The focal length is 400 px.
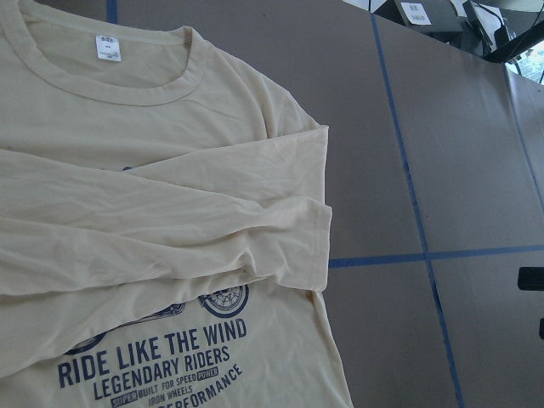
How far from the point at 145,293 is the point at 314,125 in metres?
0.286

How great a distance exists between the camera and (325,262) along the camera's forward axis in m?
0.409

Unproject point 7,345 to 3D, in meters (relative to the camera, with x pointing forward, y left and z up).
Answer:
(0.262, 0.177, -0.093)

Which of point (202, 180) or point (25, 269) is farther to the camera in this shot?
point (202, 180)

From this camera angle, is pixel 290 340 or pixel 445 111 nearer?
pixel 290 340

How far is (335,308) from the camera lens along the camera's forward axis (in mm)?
432

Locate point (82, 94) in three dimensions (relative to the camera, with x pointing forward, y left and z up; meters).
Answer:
(0.345, 0.166, 0.098)

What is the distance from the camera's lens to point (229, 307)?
36.4 cm

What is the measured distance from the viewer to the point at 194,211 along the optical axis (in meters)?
0.363

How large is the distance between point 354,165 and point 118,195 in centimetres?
30.2

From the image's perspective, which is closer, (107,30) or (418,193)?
(107,30)

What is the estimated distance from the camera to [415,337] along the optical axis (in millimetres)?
485

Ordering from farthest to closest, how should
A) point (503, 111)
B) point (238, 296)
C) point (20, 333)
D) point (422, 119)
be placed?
point (503, 111) > point (422, 119) > point (238, 296) > point (20, 333)

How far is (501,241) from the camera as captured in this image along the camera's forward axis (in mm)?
657

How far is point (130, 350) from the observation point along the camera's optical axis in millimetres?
309

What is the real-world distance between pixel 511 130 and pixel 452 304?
0.457m

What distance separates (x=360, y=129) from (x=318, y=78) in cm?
9.0

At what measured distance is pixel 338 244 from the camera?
18.15 inches

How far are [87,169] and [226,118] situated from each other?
15.5cm

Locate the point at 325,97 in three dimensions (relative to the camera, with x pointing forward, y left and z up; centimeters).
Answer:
(52.1, -6.9, 14.4)

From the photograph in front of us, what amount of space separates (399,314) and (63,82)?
43.4cm

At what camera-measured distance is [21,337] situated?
0.267m

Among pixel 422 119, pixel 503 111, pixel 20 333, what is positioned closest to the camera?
pixel 20 333
